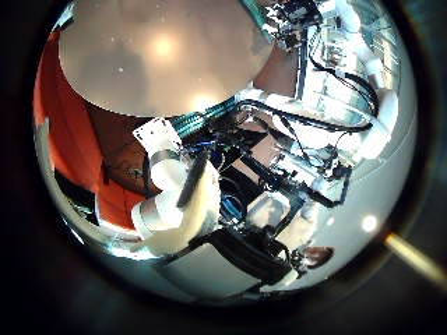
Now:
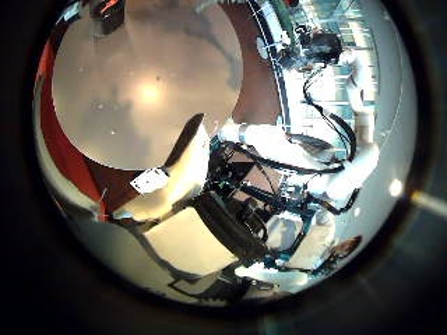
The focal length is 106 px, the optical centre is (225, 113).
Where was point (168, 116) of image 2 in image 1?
[190, 60]
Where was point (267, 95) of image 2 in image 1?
[286, 74]
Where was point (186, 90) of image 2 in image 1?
[215, 35]
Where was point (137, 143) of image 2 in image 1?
[148, 84]
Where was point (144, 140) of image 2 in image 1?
[157, 82]
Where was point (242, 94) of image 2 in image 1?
[261, 65]
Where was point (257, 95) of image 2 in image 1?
[276, 71]
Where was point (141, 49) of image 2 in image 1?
out of view
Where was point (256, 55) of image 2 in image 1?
hidden
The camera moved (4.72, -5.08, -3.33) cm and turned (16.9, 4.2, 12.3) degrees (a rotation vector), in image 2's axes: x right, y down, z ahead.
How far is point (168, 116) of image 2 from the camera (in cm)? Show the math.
Match in image 1: (190, 60)
Lens distortion: too large to triangulate
Estimated depth: about 32.1 cm
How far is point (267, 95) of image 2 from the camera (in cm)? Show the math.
Match in image 1: (286, 74)
Lens distortion: too large to triangulate
Estimated depth: about 248.1 cm
